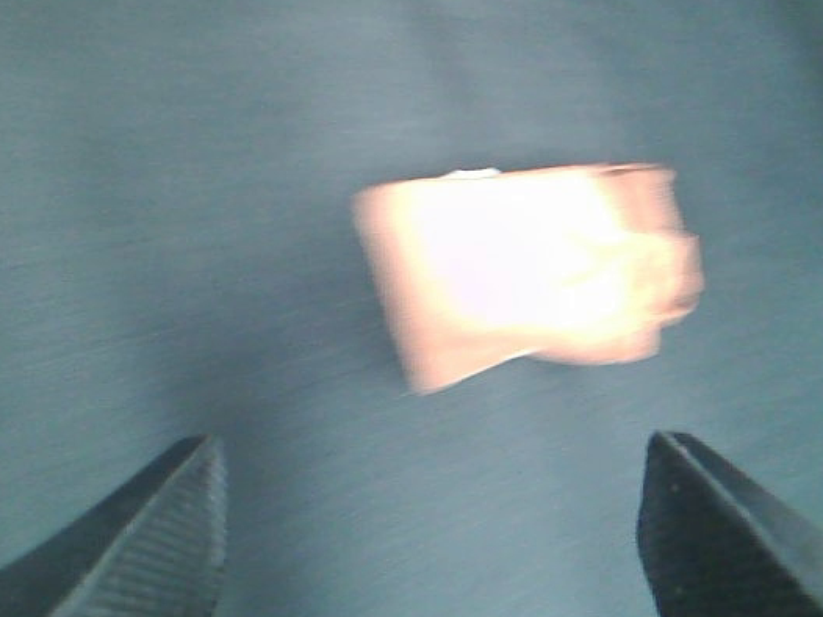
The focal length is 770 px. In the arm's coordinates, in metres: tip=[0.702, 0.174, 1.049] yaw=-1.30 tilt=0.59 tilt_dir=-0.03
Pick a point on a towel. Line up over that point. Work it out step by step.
Towel: pixel (532, 273)
Spot straight below the gripper: (307, 455)
Gap right in the image ≈ 0.127 m
Gap up in the image ≈ 0.106 m
Image right, in the arm's axes = (cos(yaw), sin(yaw)) = (cos(-1.30), sin(-1.30)) = (0.267, -0.964)
Image up, in the arm's axes = (-sin(yaw), cos(yaw)) = (0.964, 0.267)
Move = gap right · image right + gap up · image up = 0.127 · (0.267, -0.964) + 0.106 · (0.964, 0.267) = (0.136, -0.094) m
Target = tip + move = (0.702, 0.174) + (0.136, -0.094) = (0.838, 0.080) m
Length of the move = √(0.136² + (-0.094)²) = 0.165 m
Lined up before moving (within 0.02 m)? 0.165 ≥ 0.02, so no
